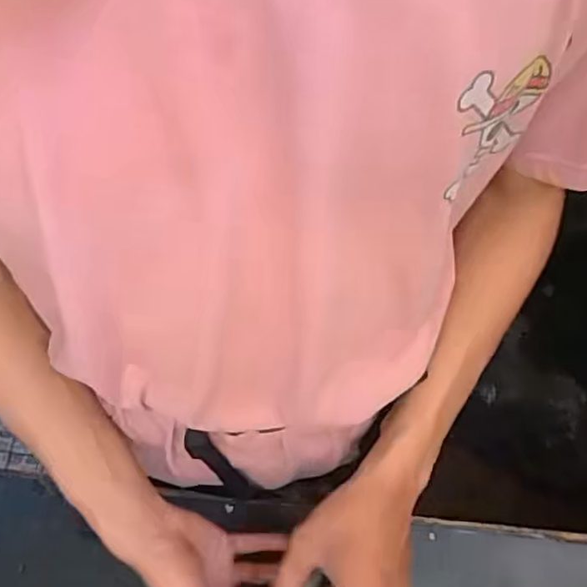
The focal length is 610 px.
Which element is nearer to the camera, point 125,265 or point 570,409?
point 125,265

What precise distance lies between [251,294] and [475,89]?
136mm

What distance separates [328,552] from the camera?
0.429 m

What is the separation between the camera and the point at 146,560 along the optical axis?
45.3 centimetres

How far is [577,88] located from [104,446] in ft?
1.293

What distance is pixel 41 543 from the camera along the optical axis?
0.608m

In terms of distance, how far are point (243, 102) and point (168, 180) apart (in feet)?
0.147

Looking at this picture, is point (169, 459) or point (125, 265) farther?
point (169, 459)

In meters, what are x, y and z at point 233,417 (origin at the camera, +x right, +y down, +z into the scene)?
(-0.038, 0.082, 0.399)

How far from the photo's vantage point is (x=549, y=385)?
4.626 ft

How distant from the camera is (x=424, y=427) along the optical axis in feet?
1.443

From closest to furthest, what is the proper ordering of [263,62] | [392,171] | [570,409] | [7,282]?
[263,62]
[392,171]
[7,282]
[570,409]

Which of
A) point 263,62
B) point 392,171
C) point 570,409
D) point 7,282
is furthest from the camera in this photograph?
point 570,409

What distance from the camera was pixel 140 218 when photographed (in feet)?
0.846

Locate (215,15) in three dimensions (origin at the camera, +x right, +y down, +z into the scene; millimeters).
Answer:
(-25, -89, 202)

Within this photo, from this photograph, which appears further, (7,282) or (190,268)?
(7,282)

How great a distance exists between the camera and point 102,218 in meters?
0.255

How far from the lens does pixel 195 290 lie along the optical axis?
29.6 centimetres

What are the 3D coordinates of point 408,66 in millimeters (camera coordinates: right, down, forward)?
(43, -84, 231)

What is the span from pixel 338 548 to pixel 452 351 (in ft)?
0.535

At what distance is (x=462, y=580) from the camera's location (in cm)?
56.4

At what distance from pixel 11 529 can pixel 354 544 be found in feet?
1.260

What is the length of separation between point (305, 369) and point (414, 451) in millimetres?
138
